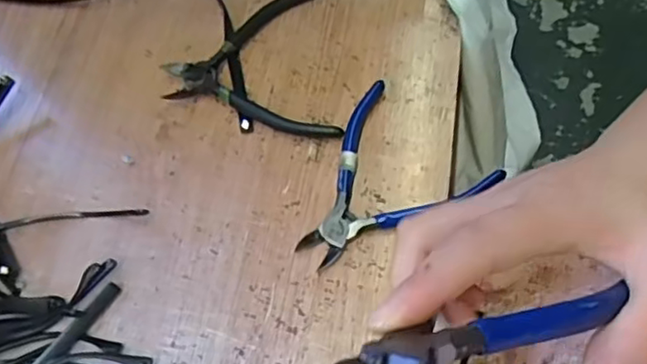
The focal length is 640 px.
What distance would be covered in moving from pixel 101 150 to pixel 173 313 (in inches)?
4.84

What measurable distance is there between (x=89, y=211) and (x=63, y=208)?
1.6 centimetres

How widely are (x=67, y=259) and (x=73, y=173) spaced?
5.8 cm

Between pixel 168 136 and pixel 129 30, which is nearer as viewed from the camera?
pixel 168 136

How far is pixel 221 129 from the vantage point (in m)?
0.418

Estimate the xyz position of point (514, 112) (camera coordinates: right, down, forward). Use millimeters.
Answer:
(224, -81, 732)

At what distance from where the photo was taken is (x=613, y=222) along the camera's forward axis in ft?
0.676

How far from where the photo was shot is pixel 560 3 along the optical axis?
135.5 centimetres

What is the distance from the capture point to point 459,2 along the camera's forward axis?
43.4cm

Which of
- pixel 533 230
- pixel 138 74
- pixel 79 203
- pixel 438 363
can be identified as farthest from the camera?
pixel 138 74

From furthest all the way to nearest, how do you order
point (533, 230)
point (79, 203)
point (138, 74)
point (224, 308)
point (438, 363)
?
point (138, 74), point (79, 203), point (224, 308), point (533, 230), point (438, 363)

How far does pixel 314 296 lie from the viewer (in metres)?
0.363

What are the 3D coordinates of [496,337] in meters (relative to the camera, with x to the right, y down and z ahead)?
(0.049, 0.044, 0.180)

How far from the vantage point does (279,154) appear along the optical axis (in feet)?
1.330

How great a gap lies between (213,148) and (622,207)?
26.7 cm

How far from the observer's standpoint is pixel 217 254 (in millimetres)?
380

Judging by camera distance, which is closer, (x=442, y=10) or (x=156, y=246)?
(x=156, y=246)

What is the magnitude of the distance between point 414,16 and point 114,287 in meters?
0.262

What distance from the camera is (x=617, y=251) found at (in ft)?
0.672

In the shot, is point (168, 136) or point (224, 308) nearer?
point (224, 308)

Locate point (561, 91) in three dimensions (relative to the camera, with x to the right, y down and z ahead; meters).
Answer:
(0.479, -0.182, 1.250)

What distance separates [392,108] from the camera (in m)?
0.410

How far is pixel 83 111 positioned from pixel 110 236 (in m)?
0.099
